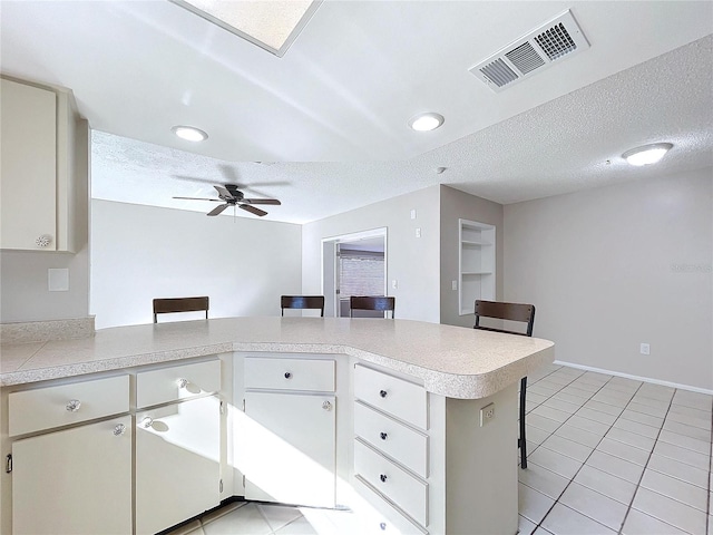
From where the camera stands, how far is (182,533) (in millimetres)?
1459

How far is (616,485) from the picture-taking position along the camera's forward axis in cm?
181

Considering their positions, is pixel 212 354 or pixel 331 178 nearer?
pixel 212 354

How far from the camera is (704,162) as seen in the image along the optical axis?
300 centimetres

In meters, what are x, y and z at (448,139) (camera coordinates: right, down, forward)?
(0.58, -0.80, 1.85)

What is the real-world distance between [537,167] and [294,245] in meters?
4.68

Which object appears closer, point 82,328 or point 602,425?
point 82,328

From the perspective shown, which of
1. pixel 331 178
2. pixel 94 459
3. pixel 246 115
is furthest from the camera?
pixel 331 178

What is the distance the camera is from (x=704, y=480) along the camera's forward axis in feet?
6.01

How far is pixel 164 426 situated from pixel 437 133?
82.5 inches

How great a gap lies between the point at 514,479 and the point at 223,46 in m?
2.25

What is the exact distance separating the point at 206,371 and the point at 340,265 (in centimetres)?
479

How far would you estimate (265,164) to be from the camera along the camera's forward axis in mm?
3047

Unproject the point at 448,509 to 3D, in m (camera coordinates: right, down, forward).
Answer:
(0.33, 0.88, 1.08)

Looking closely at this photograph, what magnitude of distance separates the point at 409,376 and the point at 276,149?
161 centimetres

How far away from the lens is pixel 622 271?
3701 mm

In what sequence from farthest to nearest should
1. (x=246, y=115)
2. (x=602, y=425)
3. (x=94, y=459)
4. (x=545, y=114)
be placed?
(x=602, y=425) → (x=545, y=114) → (x=246, y=115) → (x=94, y=459)

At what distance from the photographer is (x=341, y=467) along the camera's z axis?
1.54 metres

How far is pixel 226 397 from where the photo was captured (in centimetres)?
154

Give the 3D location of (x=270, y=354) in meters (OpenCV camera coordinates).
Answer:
(-0.45, 0.46, 1.55)

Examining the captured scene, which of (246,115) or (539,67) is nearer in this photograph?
(539,67)

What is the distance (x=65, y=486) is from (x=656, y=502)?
115 inches

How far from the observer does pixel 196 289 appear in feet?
17.3
